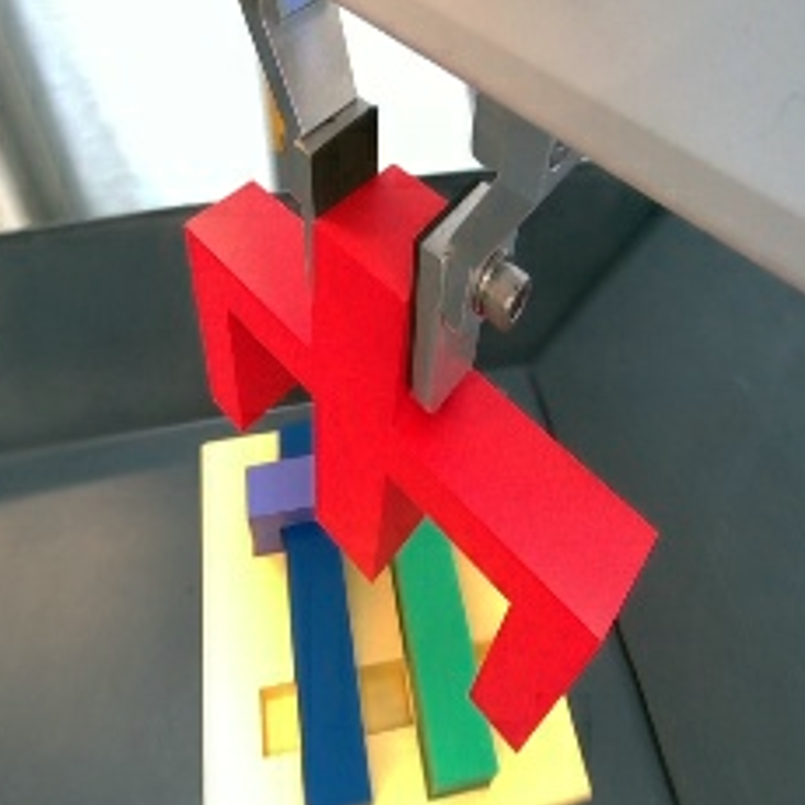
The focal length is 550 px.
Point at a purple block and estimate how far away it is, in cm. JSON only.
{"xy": [278, 495], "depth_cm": 36.4}
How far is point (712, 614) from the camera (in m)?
0.37
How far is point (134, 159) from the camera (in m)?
0.47
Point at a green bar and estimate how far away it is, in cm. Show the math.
Position in the image: (456, 740)
Edges: (410, 664), (471, 651)
Apparent span = √((471 − 410)² + (664 − 651)²) = 62 px
True span ≈ 3.8 cm
Distance = focal length × true span ÷ apparent span = 550 × 3.8 ÷ 62 = 33.7 cm
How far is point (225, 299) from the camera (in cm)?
18.8
